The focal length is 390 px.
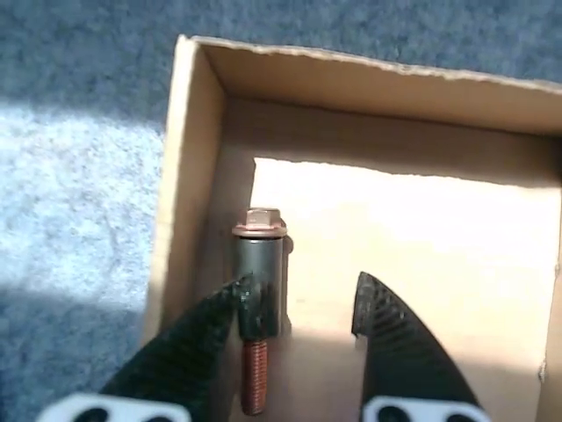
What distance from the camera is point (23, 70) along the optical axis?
14.3 cm

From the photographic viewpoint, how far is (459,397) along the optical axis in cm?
7.9

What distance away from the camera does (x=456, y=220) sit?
0.506 feet

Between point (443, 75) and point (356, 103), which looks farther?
point (356, 103)

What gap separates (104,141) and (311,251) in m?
0.087

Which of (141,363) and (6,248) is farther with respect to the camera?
(6,248)

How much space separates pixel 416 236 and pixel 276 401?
83mm

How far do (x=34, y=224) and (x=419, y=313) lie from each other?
0.148 m

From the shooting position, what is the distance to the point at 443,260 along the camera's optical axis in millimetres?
154

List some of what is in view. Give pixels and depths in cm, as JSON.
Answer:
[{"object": "cardboard box", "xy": [189, 176], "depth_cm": 11.0}]

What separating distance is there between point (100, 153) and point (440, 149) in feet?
0.419

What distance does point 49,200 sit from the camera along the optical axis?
145mm

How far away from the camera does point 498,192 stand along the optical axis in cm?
15.5

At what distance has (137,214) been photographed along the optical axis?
14.7 cm

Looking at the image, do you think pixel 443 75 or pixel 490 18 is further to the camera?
pixel 490 18

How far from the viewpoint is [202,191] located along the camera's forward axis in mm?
131

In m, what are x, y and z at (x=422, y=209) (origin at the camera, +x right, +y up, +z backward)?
(0.051, 0.001, -0.153)

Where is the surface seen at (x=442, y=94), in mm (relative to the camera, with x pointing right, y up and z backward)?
(45, 35, -119)
